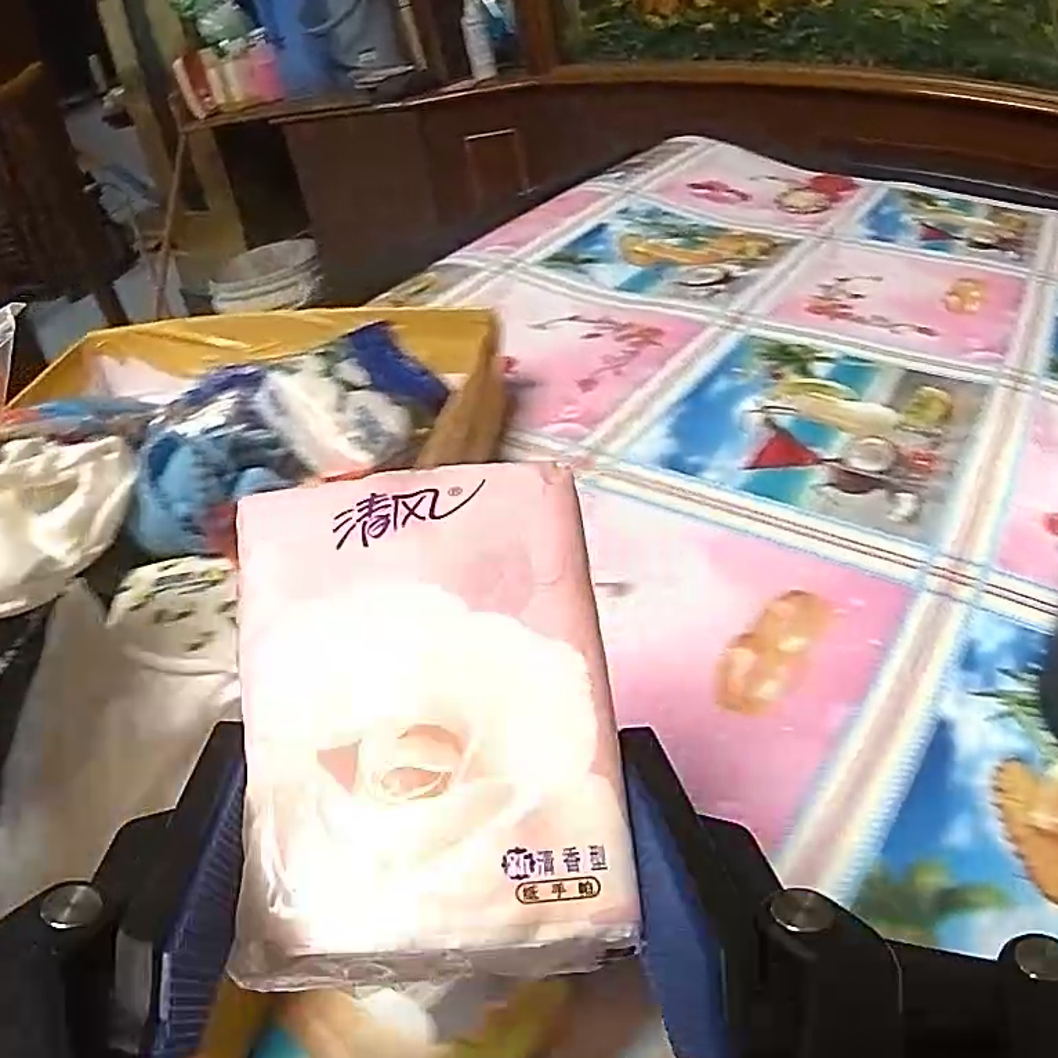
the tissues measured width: 5 centimeters.
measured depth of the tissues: 11 centimeters.
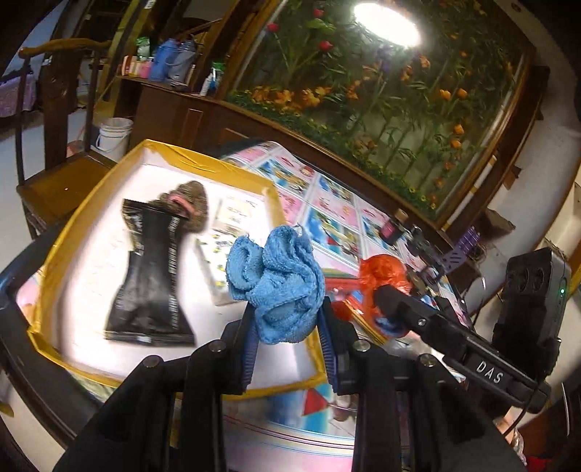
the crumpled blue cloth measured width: 5 centimeters.
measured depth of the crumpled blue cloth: 10 centimeters.
